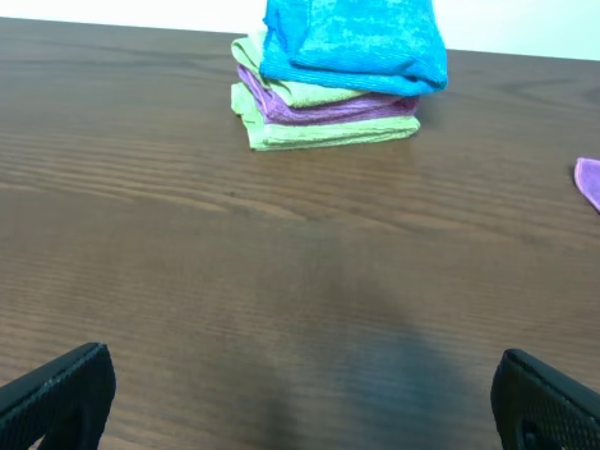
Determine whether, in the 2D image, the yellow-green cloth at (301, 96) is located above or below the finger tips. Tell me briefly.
The yellow-green cloth at (301, 96) appears above the finger tips in the 2D image.
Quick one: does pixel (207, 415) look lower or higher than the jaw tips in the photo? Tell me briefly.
Pixel (207, 415) is lower in the photo.
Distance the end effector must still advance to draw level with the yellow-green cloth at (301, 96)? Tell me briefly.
Approximately 10.7 inches.
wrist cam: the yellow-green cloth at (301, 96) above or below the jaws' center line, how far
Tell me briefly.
A correction of 0.6 inches up.
